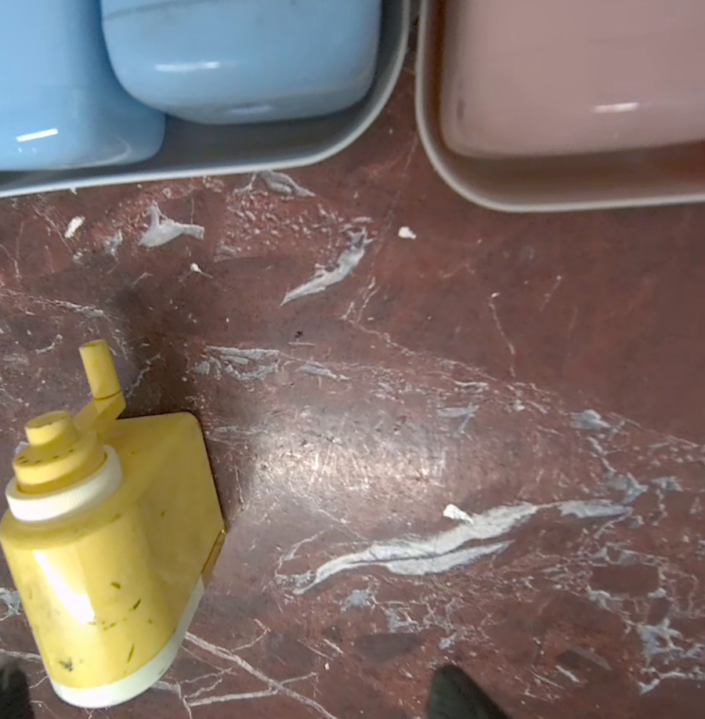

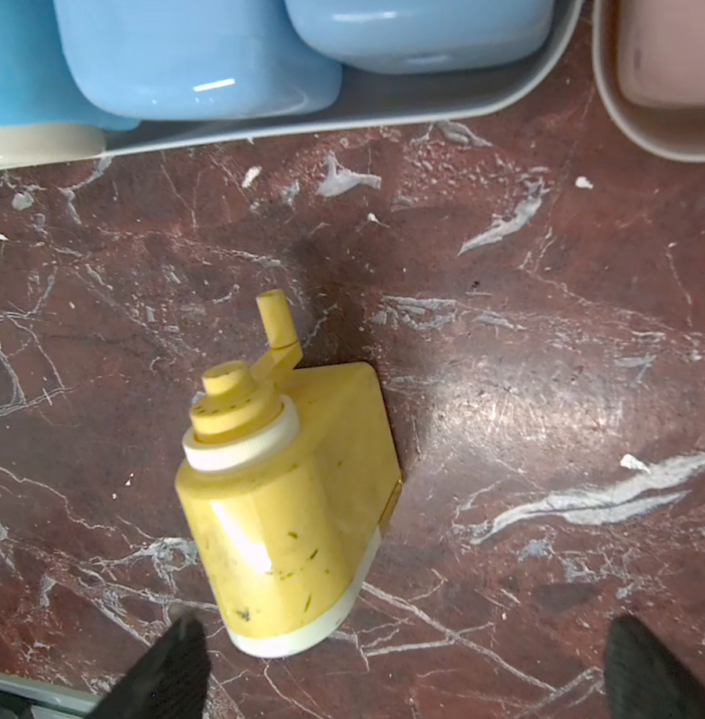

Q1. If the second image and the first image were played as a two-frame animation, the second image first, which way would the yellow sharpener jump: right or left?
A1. Left

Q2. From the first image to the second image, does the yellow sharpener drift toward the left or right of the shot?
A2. Right

